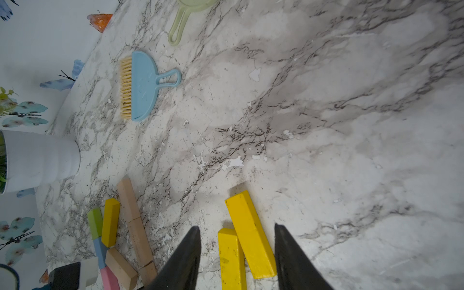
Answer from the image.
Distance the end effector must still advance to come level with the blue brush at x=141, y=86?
24.9 centimeters.
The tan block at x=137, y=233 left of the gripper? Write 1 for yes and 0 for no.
1
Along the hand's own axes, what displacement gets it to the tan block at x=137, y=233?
17.7 centimeters left, 18.1 centimeters down, 13.4 centimeters forward.
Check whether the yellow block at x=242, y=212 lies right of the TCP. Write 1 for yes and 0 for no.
1
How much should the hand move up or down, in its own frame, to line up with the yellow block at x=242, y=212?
7.0 centimeters down.
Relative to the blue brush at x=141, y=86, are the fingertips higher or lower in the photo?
Lower.
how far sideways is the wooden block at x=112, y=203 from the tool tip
25.2 centimeters left.
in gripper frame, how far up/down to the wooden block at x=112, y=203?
16.5 centimeters down.
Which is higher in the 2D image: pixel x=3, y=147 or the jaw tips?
Pixel x=3, y=147.
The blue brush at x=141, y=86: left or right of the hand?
Left.
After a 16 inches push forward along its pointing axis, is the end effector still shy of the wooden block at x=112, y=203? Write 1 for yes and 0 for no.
0
